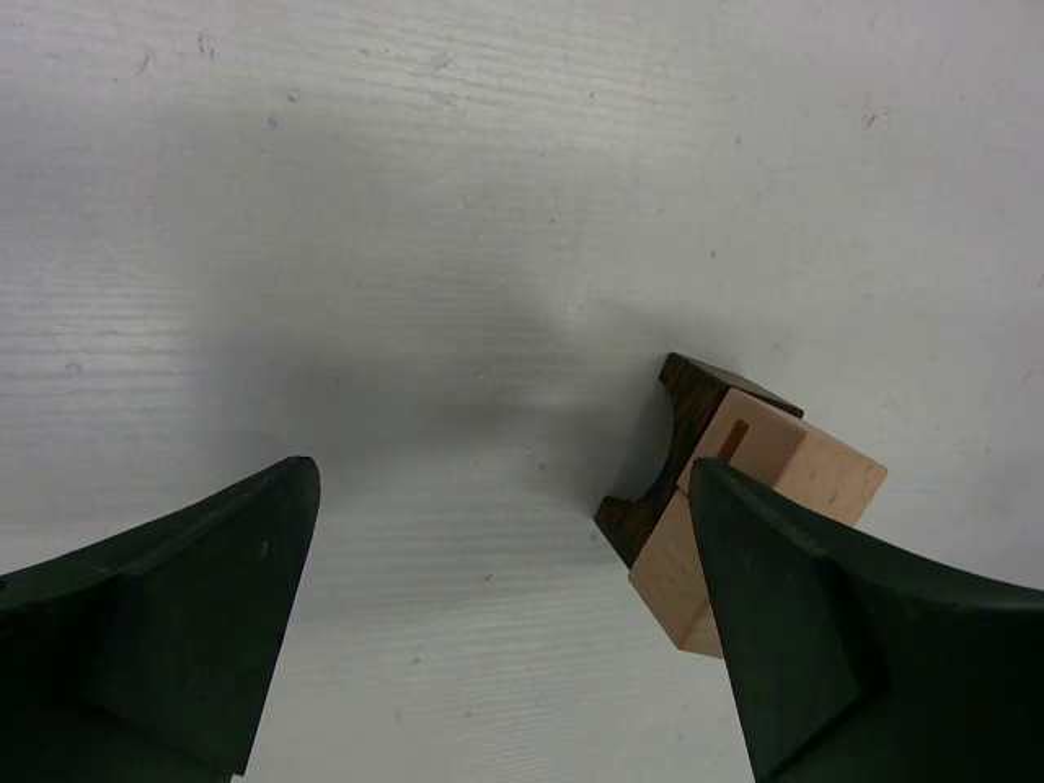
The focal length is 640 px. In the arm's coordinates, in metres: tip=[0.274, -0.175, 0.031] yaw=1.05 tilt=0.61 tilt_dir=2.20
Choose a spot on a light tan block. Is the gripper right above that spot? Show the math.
Light tan block: pixel (818, 472)
Spot straight below the gripper: (467, 447)
Error right in the image ≈ 0.068 m
Error up in the image ≈ 0.010 m (as if seen from straight overhead; perspective puts the point's pixel below the landing spot)
Image right, in the arm's axes = (cos(yaw), sin(yaw)) = (cos(1.05), sin(1.05)) = (0.498, 0.867)
Image up, in the arm's axes = (-sin(yaw), cos(yaw)) = (-0.867, 0.498)
Move = error right × image right + error up × image up = 0.068 × (0.498, 0.867) + 0.010 × (-0.867, 0.498) = (0.025, 0.064) m
New position = tip + move = (0.274, -0.175) + (0.025, 0.064) = (0.299, -0.111) m
Distance to move = √(0.025² + 0.064²) = 0.069 m
Lined up (within 0.02 m)? 0.069 ≥ 0.02, so no
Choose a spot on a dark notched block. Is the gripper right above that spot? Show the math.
Dark notched block: pixel (697, 387)
Spot straight below the gripper: (467, 447)
Error right in the image ≈ 0.060 m
Error up in the image ≈ 0.020 m
Image right, in the arm's axes = (cos(yaw), sin(yaw)) = (cos(1.05), sin(1.05)) = (0.498, 0.867)
Image up, in the arm's axes = (-sin(yaw), cos(yaw)) = (-0.867, 0.498)
Move = error right × image right + error up × image up = 0.060 × (0.498, 0.867) + 0.020 × (-0.867, 0.498) = (0.013, 0.062) m
New position = tip + move = (0.274, -0.175) + (0.013, 0.062) = (0.287, -0.113) m
Distance to move = √(0.013² + 0.062²) = 0.063 m
Lined up (within 0.02 m)? 0.063 ≥ 0.02, so no
